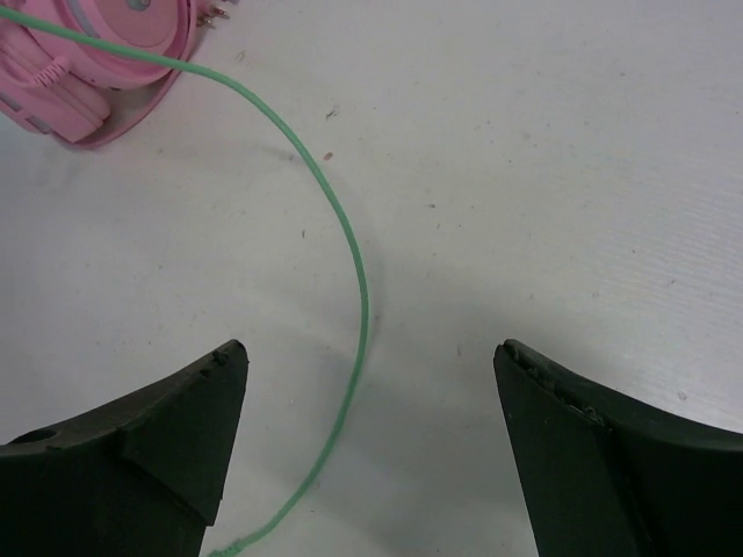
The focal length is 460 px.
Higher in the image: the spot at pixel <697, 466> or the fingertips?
The fingertips.
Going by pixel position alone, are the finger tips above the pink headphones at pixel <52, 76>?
No.
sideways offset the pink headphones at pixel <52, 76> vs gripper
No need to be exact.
Left: 18 centimeters.
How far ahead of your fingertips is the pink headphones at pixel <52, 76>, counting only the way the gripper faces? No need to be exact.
18 centimeters.
